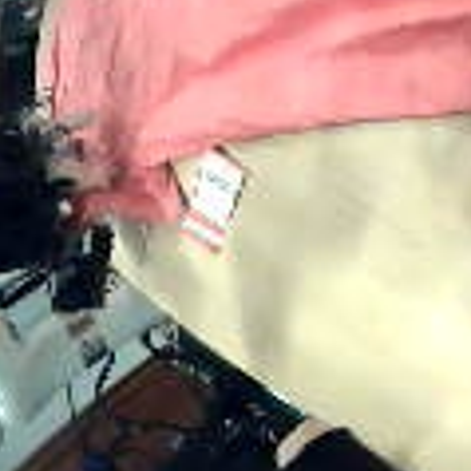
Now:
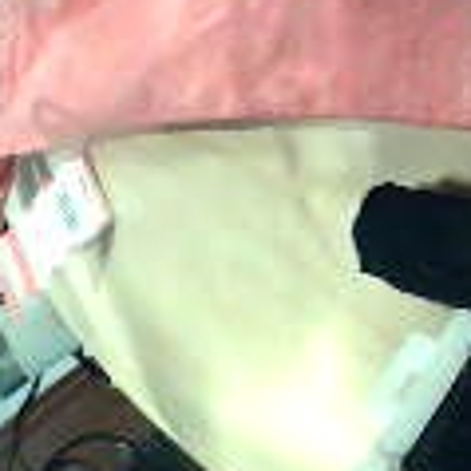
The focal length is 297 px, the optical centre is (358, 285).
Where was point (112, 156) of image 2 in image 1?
[249, 150]
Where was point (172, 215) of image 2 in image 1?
[287, 178]
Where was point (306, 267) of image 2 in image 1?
[355, 188]
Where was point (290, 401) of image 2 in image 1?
[347, 269]
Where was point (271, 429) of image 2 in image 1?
[334, 299]
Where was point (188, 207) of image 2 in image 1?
[297, 173]
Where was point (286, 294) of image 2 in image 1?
[347, 203]
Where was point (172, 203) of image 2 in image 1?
[287, 172]
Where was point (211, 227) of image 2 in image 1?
[310, 180]
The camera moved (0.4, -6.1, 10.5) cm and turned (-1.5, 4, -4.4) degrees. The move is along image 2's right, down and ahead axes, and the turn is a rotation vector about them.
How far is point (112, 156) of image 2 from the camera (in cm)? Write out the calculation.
In image 1: (249, 150)
Lens distortion: too large to triangulate
Estimated depth ≈ 8.6 cm
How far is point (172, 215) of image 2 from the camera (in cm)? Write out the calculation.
In image 1: (287, 178)
Lens distortion: too large to triangulate
Estimated depth ≈ 8.6 cm
